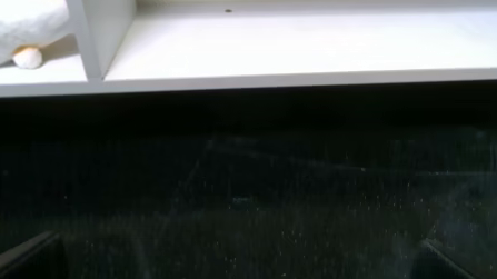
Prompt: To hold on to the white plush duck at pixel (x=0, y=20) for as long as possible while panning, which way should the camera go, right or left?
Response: left

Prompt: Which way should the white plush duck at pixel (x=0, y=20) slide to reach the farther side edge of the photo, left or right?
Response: right

